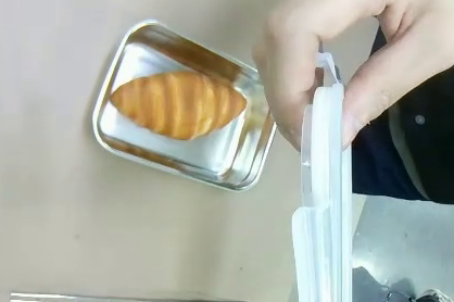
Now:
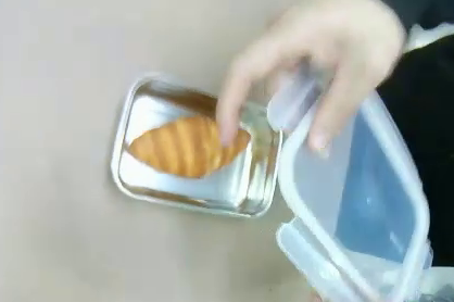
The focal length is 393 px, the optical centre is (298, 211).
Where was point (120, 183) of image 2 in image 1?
[98, 133]
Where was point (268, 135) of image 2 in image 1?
[265, 104]
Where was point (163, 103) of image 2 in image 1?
[156, 53]
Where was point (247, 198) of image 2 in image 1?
[231, 168]
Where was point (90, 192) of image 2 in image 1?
[64, 140]
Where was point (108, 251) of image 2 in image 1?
[74, 207]
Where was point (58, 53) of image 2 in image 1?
out of view
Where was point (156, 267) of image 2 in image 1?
[124, 231]
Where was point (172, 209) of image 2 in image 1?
[149, 169]
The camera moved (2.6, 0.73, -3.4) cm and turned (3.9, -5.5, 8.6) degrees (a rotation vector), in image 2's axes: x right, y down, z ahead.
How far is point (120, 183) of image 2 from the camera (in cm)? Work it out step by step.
Same point in image 1: (98, 133)
Lens distortion: too large to triangulate
Depth by eye: about 38.1 cm
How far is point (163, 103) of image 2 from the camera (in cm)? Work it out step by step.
Same point in image 1: (156, 53)
Lens distortion: too large to triangulate
Depth by eye: about 42.6 cm
